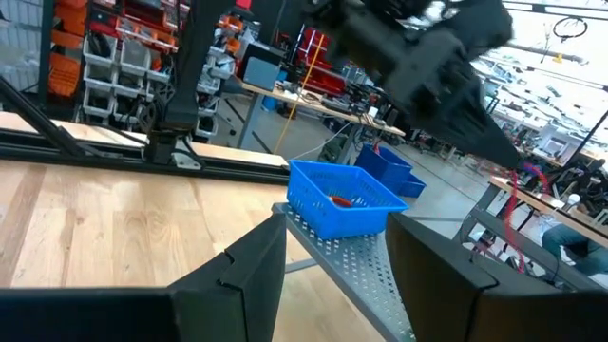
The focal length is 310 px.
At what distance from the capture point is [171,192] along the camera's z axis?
0.586m

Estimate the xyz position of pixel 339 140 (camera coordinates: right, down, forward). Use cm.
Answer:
(38.4, -36.2, 348.3)

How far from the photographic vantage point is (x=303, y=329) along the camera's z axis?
0.424 m

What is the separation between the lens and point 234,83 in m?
2.188

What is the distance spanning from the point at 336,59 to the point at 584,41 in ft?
18.429

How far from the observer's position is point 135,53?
190.9 cm

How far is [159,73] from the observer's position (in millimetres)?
1995

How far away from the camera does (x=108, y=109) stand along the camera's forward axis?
192.3 cm

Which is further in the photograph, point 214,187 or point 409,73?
point 214,187

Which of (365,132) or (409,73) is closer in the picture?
(409,73)

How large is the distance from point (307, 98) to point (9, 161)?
226.4 centimetres

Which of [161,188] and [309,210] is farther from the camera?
[161,188]

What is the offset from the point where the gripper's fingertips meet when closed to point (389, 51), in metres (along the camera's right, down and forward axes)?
(0.065, -0.127, 0.167)

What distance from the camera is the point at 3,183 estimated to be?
44.4cm

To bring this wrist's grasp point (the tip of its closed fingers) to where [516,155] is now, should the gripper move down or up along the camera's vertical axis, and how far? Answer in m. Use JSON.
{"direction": "up", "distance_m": 0.032}

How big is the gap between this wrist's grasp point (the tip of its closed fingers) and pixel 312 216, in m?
0.283

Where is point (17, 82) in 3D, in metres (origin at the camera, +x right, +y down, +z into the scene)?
(-1.946, -0.608, 2.061)

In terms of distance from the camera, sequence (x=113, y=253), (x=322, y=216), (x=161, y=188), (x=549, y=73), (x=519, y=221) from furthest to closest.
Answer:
(x=549, y=73) → (x=519, y=221) → (x=161, y=188) → (x=113, y=253) → (x=322, y=216)

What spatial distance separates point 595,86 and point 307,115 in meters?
3.962

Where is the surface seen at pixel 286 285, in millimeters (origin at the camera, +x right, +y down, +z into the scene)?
(-30, 180, 487)

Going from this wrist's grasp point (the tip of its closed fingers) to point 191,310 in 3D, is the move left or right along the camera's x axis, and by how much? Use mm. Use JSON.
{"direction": "left", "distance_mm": 25}

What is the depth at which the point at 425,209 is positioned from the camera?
344.3 centimetres

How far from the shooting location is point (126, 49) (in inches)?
73.87

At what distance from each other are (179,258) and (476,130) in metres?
0.414

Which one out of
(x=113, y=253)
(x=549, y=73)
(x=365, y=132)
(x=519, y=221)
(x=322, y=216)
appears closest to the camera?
(x=322, y=216)

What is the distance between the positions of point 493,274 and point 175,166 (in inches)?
25.69

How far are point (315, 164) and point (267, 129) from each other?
128.27 inches
